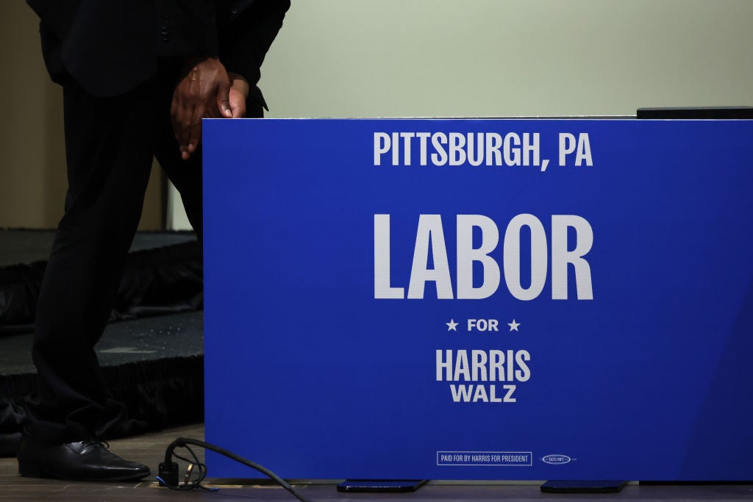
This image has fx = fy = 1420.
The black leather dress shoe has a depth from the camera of 3.02 m.
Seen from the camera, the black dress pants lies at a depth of 3.06 m.
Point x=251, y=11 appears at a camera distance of 3.22 m.
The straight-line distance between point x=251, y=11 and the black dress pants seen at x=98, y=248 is 0.64 m.
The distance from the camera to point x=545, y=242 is 2.88 m.
